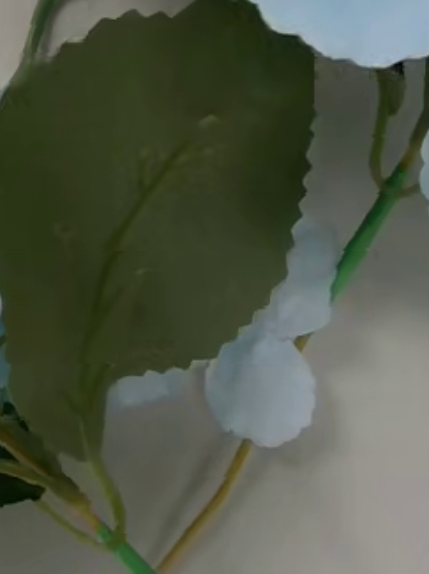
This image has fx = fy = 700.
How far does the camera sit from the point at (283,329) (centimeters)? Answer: 18.1 centimeters
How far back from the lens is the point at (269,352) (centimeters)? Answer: 18.5 centimeters
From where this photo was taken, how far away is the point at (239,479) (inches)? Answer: 8.0 inches
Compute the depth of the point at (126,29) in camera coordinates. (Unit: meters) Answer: 0.117 meters
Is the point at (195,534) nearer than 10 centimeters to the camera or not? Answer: Nope
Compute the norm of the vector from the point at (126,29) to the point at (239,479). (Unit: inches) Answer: 5.3 inches
